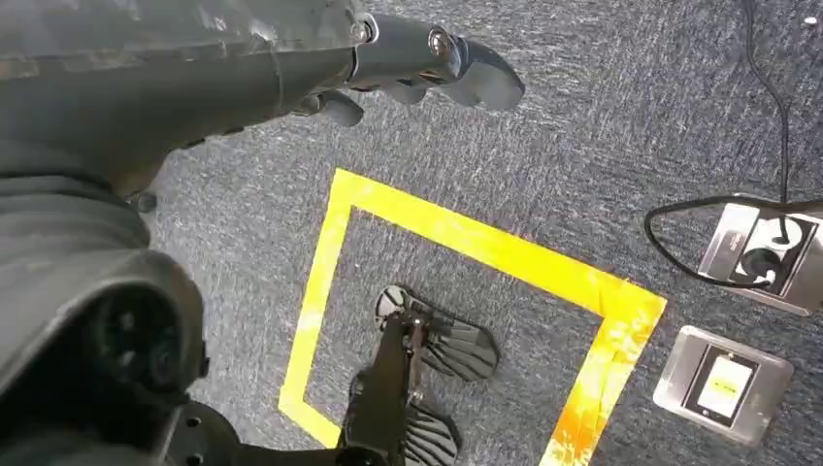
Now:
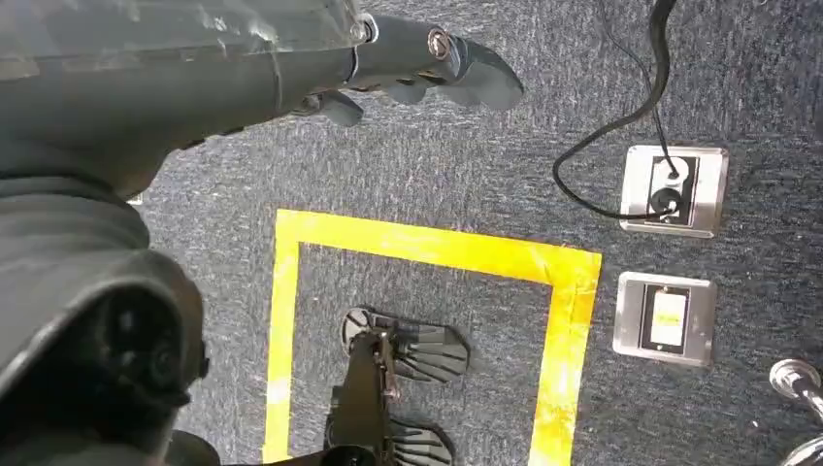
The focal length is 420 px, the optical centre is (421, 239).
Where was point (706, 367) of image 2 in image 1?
[752, 447]
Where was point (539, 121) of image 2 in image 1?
[635, 140]
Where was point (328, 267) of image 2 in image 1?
[375, 238]
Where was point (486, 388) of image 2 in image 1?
[507, 398]
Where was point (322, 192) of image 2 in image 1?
[385, 162]
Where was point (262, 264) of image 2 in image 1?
[312, 218]
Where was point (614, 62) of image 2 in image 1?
[745, 92]
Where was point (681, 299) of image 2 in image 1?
[746, 371]
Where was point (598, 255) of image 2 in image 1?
[663, 300]
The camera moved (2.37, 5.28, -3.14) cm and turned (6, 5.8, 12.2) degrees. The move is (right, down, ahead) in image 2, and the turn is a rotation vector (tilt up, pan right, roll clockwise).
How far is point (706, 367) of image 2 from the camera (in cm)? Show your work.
Match in image 1: (752, 447)
Lens distortion: small
Corrected for the turn = (752, 447) rotated by (-6, -5.8, -12.2) degrees = (740, 416)
Parallax in y = 416 - 367 = 49 px
Pixels from centre = 416 - 239 = 177 px
Depth = (focal length * move down - pixels from centre * move ahead) / parallax = (420 * 5.28 - 177 * (-3.14)) / 49 = (2217.6 - (-555.78)) / 49 = 2773.38 / 49 = 56.6 cm
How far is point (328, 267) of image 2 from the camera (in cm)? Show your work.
Match in image 1: (375, 238)
Lens distortion: small
Corrected for the turn = (375, 238) rotated by (-6, -5.8, -12.2) degrees = (337, 297)
Parallax in y = 297 - 267 = 30 px
Pixels from centre = 297 - 239 = 58 px
Depth = (focal length * move down - pixels from centre * move ahead) / parallax = (420 * 5.28 - 58 * (-3.14)) / 30 = (2217.6 - (-182.12)) / 30 = 2399.72 / 30 = 80.0 cm
